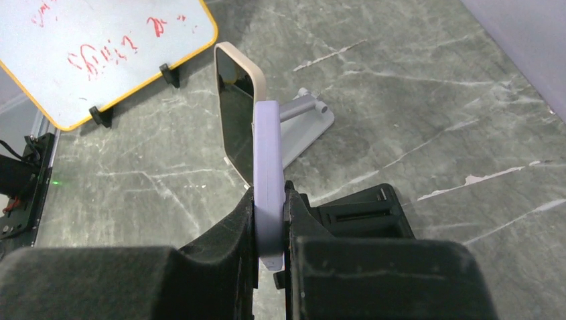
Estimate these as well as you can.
<question>depth of the surface at column 379, row 156
Reply in plain English.</question>
<answer>By my estimate, the surface at column 379, row 156 is 30.9 cm from the camera.</answer>
<question>What's farther from the viewpoint: the surface at column 6, row 203 or the grey stand at column 304, row 127? Reply in plain English.</question>
<answer>Seen from the camera, of the surface at column 6, row 203 and the grey stand at column 304, row 127 the further one is the surface at column 6, row 203.</answer>
<question>Is the beige-rimmed phone at column 235, row 116 less than 20 cm from the camera? True or false?</question>
<answer>False.</answer>
<question>At what distance from the camera does the black phone stand at column 364, row 212 appear? Reply in plain English.</question>
<answer>The black phone stand at column 364, row 212 lies at roughly 25.4 cm from the camera.</answer>
